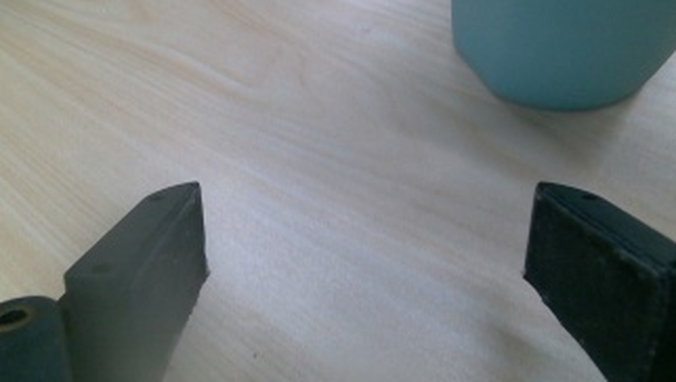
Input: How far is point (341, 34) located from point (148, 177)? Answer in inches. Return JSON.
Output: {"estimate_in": 3.8}
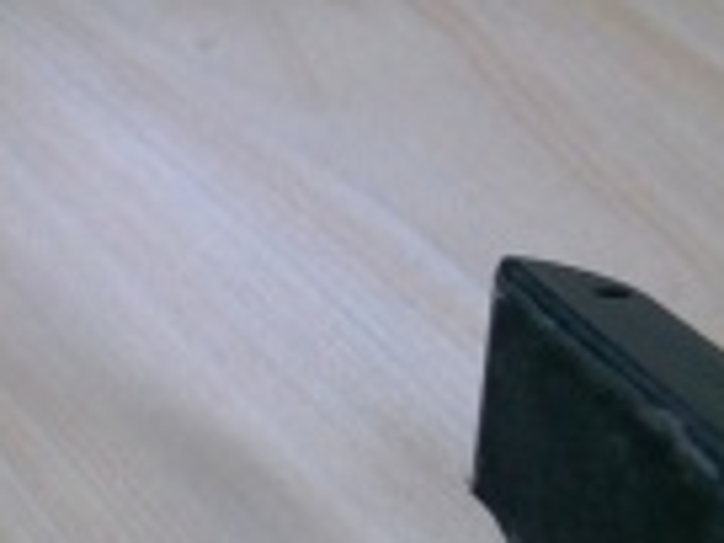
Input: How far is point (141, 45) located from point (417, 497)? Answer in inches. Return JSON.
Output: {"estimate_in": 4.2}
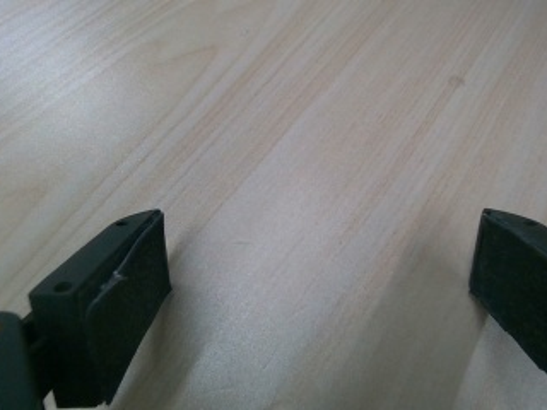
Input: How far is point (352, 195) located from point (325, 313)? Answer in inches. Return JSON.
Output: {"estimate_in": 1.5}
